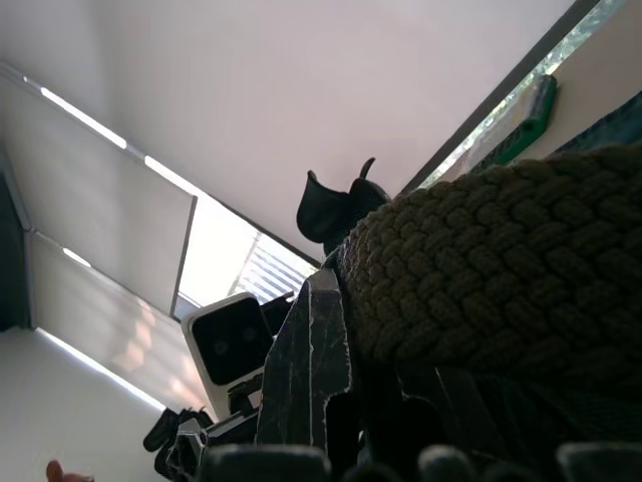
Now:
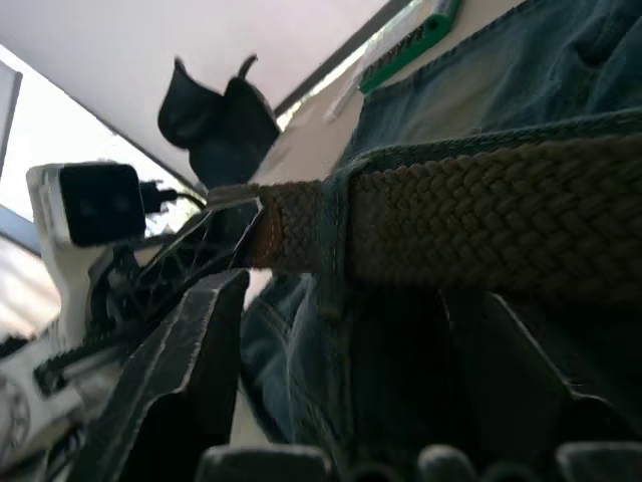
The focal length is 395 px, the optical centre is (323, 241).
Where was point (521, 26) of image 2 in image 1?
[605, 134]
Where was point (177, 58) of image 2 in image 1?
[309, 171]
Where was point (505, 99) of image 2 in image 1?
hidden
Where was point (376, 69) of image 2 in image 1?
[481, 167]
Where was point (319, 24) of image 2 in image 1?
[427, 123]
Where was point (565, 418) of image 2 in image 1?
on the gripper
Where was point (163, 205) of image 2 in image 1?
hidden
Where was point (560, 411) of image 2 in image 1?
on the gripper
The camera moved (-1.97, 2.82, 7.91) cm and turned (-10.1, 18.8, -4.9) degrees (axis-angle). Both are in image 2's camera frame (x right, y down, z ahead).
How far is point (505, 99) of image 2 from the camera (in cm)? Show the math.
In image 1: hidden, so can't triangulate
Depth by eye ~ 26.4 cm
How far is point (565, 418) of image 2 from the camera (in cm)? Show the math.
In image 1: it moves with the camera, so can't triangulate
Depth by eye ~ 5.9 cm
